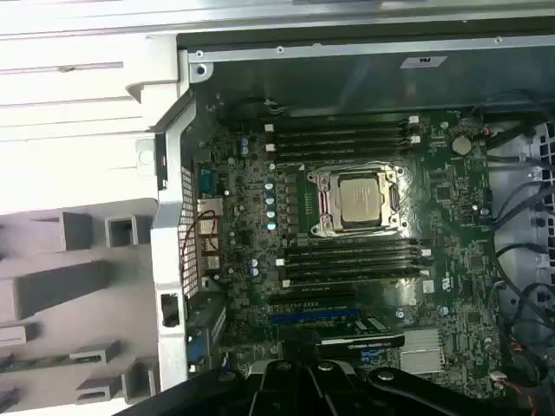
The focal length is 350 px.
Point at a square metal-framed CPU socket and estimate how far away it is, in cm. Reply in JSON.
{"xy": [357, 195], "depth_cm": 35.2}
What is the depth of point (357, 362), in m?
0.352
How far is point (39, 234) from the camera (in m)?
0.364
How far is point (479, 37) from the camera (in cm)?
21.6
